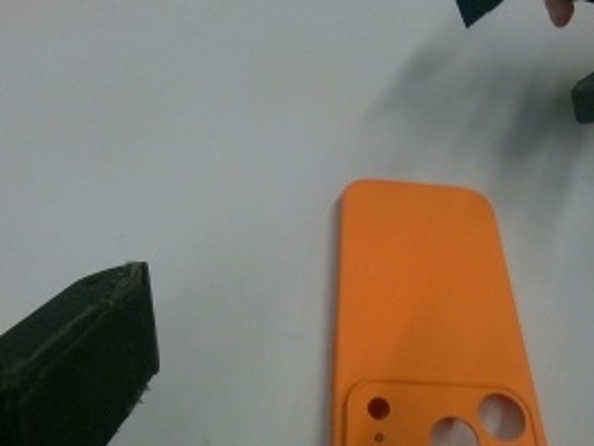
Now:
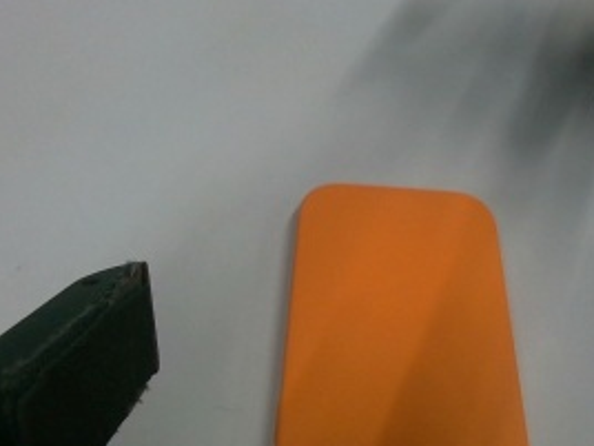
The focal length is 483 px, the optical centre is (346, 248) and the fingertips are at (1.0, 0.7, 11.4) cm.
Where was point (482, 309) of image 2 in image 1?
[487, 272]
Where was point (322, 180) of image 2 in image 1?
[358, 176]
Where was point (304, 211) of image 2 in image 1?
[345, 200]
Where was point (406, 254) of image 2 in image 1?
[427, 231]
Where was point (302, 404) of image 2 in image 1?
[354, 337]
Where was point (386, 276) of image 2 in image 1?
[412, 246]
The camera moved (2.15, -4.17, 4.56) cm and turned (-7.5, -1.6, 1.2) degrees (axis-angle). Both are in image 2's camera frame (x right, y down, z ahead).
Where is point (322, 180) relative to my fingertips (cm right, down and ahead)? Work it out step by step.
Same point in image 1: (358, 176)
Lens distortion: small
Without the rotation = (358, 176) rotated by (7.5, 1.6, -1.2) degrees = (370, 109)
Disparity in y = 109 - 180 = -71 px
Pixels from centre = 109 - 248 = -139 px
Depth = (focal length · move down - pixels from centre · move ahead) / disparity = (483 · (-4.17) - (-139) · 4.56) / (-71) = (-2014.11 - (-633.84)) / (-71) = -1380.27 / (-71) = 19.4 cm
Right of the camera = (x - centre x) · depth / focal length = (322 - 346) · 19.4 / 483 = -1.0 cm
Down from the camera = (y - centre y) · depth / focal length = (180 - 248) · 19.4 / 483 = -2.7 cm
From the fingertips = (right, down, depth) - fingertips = (-1.0, -2.7, 19.4) - (1.0, 0.7, 11.4) = (-2.0, -3.4, 8.0) cm
Between the fingers? no
